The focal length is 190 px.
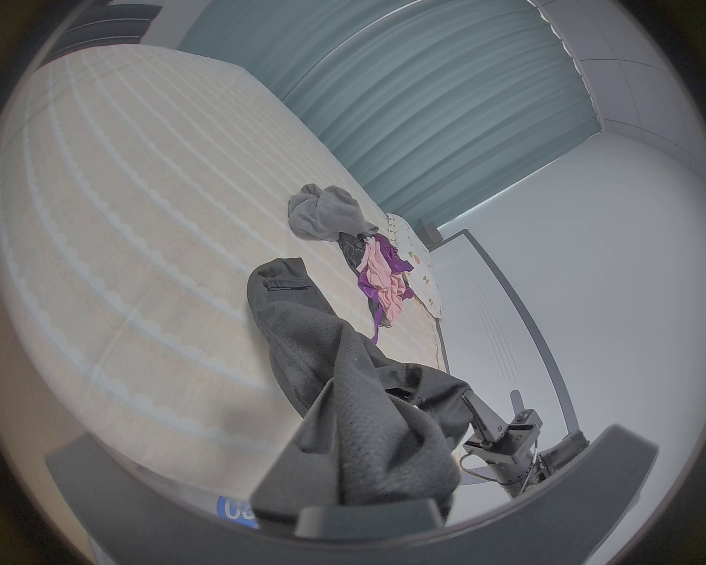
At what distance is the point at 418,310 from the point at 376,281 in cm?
42.7

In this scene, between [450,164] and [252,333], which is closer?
[252,333]

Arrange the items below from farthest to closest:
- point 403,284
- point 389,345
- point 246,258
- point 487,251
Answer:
point 487,251 > point 403,284 > point 389,345 > point 246,258

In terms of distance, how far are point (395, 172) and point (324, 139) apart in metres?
0.64

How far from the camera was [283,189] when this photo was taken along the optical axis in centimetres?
46.8

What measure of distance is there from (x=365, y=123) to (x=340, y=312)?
1.49m

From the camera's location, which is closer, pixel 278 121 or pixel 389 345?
pixel 389 345

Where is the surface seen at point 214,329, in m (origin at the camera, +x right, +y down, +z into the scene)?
(-0.176, 0.059, 0.207)

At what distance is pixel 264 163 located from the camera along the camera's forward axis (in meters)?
0.45

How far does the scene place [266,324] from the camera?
0.18 metres

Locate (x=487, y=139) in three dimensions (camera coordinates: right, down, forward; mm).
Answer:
(1081, -1148, 1091)

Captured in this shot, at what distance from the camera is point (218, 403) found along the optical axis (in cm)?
16.7

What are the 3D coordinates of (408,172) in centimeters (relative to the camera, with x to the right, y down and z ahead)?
(46.2, -90.6, 140.2)

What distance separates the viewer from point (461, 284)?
1028 millimetres

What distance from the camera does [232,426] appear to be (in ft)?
0.54

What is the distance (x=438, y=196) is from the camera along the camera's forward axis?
151.2 centimetres

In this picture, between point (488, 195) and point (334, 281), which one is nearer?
point (334, 281)

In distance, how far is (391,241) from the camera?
102.5 centimetres

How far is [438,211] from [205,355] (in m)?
1.88

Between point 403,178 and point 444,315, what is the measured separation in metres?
1.15

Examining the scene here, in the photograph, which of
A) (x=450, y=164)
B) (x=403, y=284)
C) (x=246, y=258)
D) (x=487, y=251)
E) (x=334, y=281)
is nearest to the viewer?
(x=246, y=258)

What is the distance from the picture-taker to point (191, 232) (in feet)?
0.75

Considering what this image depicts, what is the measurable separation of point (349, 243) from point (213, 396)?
0.50 meters
